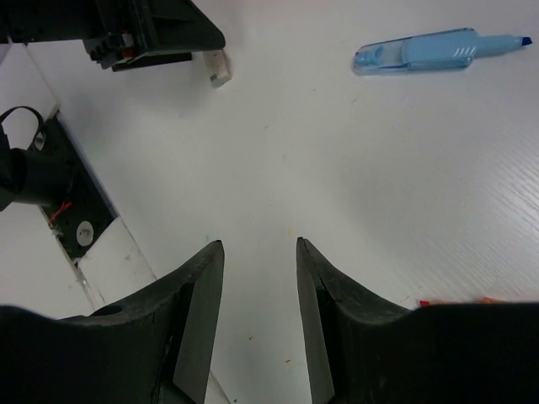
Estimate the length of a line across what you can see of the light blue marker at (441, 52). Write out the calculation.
Physical size ≈ 2.8 cm
Opposite edges: (438, 32), (444, 70)
Size in pixels = √((444 - 438)² + (70 - 32)²) = 38 px
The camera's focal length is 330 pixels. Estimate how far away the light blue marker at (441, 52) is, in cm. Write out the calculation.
Distance from the camera = focal length × physical size / size in pixels = 330 × 2.8 / 38 = 24.3 cm
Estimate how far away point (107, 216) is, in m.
0.38
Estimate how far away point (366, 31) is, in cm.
27.1
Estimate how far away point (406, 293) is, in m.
0.24
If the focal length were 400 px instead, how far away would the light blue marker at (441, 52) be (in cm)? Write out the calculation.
Distance from the camera = focal length × physical size / size in pixels = 400 × 2.8 / 38 = 29.5 cm
